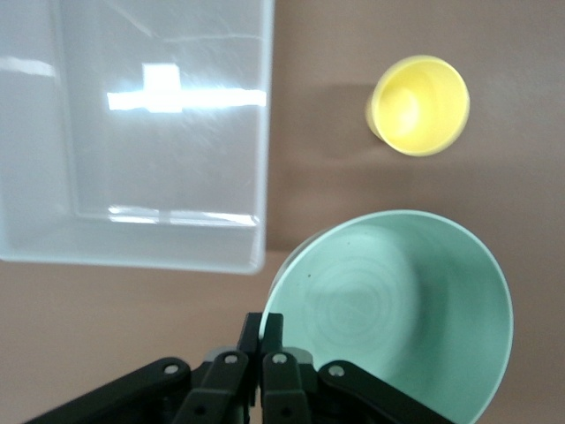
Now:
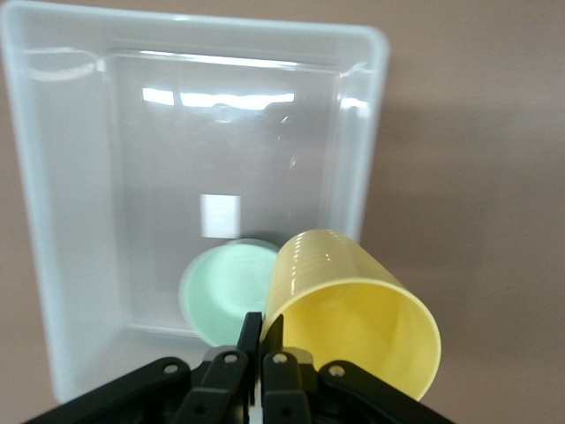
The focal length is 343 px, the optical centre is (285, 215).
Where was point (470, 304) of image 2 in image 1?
[412, 170]
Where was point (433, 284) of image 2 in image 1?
[373, 150]
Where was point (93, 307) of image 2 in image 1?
[27, 171]
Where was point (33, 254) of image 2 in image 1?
out of view
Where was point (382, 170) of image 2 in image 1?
[313, 29]
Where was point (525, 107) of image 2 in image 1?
out of view
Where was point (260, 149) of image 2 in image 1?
[194, 12]
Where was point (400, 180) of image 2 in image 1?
[330, 38]
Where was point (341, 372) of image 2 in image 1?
on the gripper
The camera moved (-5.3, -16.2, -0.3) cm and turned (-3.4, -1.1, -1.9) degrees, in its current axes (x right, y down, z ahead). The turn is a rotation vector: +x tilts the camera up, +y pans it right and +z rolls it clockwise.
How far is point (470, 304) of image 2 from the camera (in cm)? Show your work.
Match in image 1: (412, 170)
Lens distortion: small
With the camera's turn undone = (412, 170) rotated by (3.4, 1.1, 1.9) degrees = (423, 153)
Parallax in y = 153 - 304 = -151 px
Pixels from centre = 153 - 215 = -62 px
Depth = (focal length * move down - pixels from centre * move ahead) / parallax = (343 * (-16.2) - (-62) * (-0.3)) / (-151) = (-5556.6 - 18.6) / (-151) = -5575.2 / (-151) = 36.9 cm
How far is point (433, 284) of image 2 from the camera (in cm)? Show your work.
Match in image 1: (373, 150)
Lens distortion: small
With the camera's turn undone = (373, 150) rotated by (3.4, 1.1, 1.9) degrees = (384, 131)
Parallax in y = 131 - 284 = -153 px
Pixels from centre = 131 - 215 = -84 px
Depth = (focal length * move down - pixels from centre * move ahead) / parallax = (343 * (-16.2) - (-84) * (-0.3)) / (-153) = (-5556.6 - 25.2) / (-153) = -5581.8 / (-153) = 36.5 cm
